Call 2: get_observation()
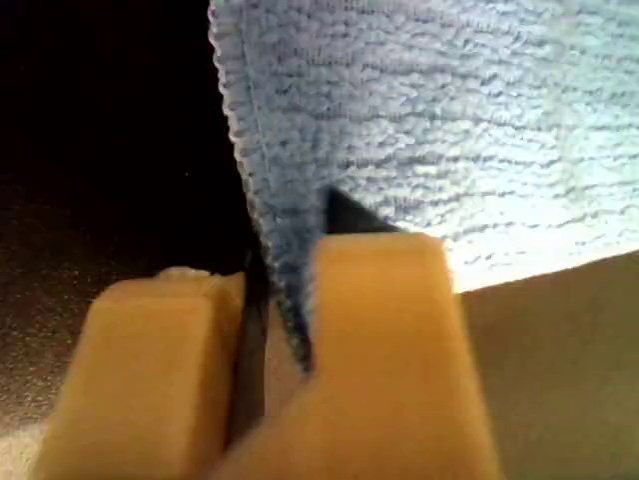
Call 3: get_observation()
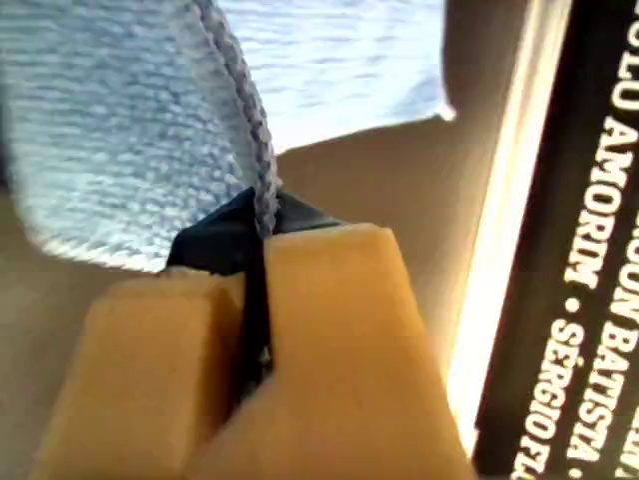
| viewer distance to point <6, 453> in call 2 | 18.5 cm. |
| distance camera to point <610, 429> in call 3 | 47.3 cm. |
